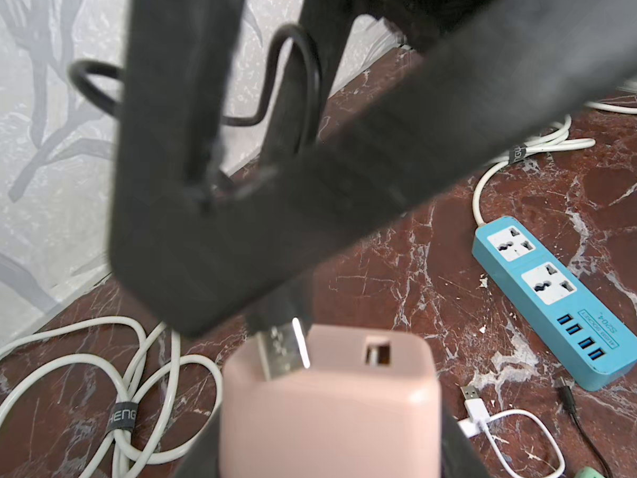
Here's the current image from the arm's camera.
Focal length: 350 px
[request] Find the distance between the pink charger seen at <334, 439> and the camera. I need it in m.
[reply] 0.062 m or so.
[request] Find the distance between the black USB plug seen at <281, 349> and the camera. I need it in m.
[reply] 0.063 m or so.
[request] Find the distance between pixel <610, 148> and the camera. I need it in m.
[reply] 0.446 m or so.
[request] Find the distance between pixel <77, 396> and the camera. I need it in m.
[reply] 0.395 m or so.
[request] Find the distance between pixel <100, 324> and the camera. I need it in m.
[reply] 0.444 m or so.
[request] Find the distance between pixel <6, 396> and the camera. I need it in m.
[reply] 0.413 m or so.
